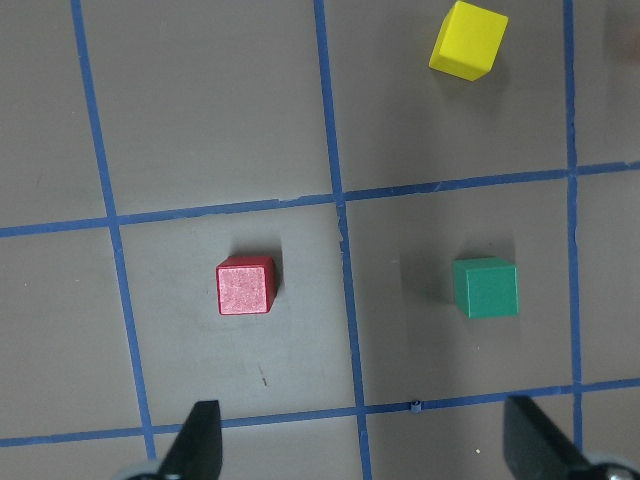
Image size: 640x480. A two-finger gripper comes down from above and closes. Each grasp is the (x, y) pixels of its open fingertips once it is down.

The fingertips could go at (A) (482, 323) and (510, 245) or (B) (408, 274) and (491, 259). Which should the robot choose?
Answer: A

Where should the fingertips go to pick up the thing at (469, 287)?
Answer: [[439, 280], [522, 265]]

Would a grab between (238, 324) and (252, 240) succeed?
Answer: Yes

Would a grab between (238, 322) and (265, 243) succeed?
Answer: Yes

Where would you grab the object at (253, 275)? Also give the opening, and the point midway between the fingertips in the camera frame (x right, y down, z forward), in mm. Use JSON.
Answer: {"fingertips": [[212, 282], [282, 282]], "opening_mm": 71, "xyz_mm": [-77, 42, 473]}

